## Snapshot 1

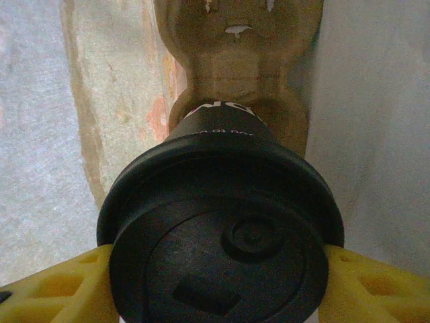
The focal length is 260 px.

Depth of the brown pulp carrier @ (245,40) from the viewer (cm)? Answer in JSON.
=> {"result_cm": 19.2}
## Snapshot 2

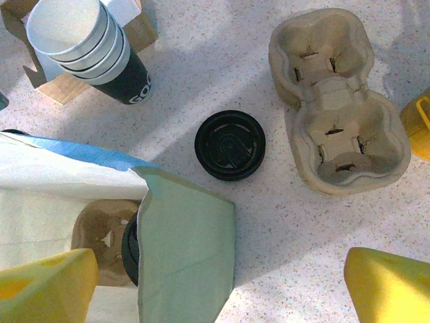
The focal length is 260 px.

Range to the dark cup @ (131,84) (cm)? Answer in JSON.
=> {"result_cm": 36.3}
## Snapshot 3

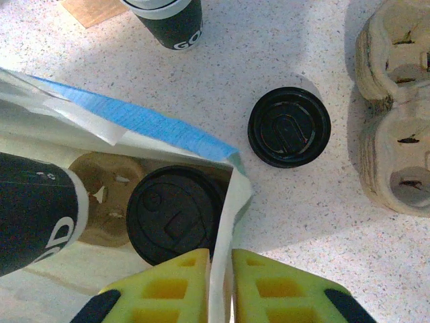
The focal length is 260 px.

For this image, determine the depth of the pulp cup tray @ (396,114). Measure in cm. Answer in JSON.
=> {"result_cm": 24.3}
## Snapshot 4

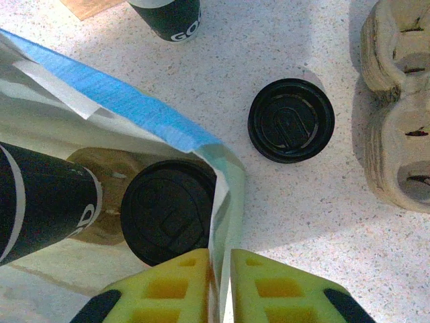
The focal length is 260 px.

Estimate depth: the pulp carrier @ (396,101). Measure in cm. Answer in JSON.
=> {"result_cm": 23.5}
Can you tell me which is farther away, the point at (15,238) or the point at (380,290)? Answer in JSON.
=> {"result": "point at (380,290)"}
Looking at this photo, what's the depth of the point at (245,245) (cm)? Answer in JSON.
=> {"result_cm": 31.5}
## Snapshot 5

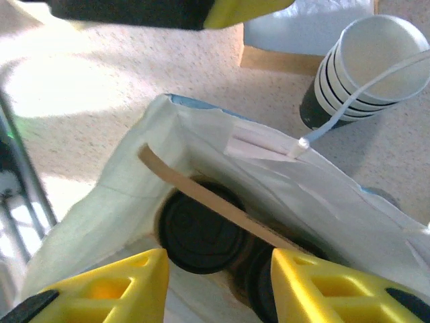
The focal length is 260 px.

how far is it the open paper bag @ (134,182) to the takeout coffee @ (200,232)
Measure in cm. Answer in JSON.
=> {"result_cm": 11.3}
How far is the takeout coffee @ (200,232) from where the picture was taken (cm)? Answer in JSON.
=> {"result_cm": 24.5}
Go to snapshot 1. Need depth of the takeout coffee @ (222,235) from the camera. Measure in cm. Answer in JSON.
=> {"result_cm": 7.2}
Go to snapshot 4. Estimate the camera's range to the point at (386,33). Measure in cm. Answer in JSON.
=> {"result_cm": 23.6}
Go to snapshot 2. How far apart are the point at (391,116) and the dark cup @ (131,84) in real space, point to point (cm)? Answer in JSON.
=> {"result_cm": 31.7}
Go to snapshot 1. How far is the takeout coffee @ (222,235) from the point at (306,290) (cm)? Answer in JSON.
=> {"result_cm": 3.2}
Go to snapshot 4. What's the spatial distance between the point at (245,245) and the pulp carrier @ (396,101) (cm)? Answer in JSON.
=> {"result_cm": 21.7}
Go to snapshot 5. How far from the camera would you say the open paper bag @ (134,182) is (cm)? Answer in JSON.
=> {"result_cm": 15.1}
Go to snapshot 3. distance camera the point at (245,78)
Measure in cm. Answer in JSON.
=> {"result_cm": 34.2}
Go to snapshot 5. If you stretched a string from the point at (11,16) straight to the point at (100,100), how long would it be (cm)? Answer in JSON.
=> {"result_cm": 20.2}
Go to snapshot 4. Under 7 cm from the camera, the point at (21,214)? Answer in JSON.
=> {"result": false}
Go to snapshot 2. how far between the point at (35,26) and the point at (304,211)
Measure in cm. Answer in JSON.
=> {"result_cm": 38.1}
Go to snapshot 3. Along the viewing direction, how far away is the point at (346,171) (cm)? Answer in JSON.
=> {"result_cm": 31.9}
